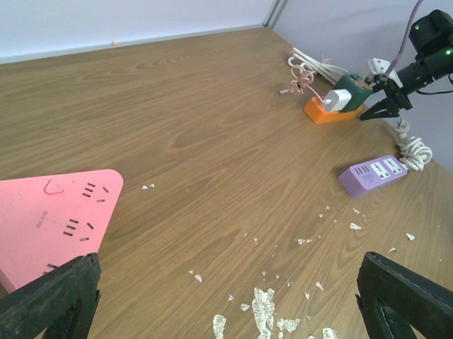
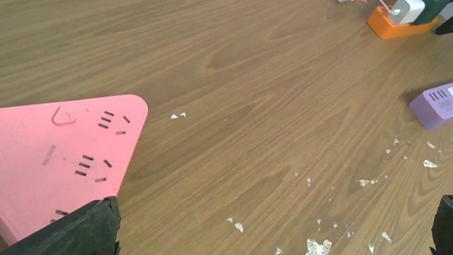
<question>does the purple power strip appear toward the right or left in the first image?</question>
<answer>right</answer>
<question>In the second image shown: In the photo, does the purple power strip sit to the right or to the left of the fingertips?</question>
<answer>right</answer>
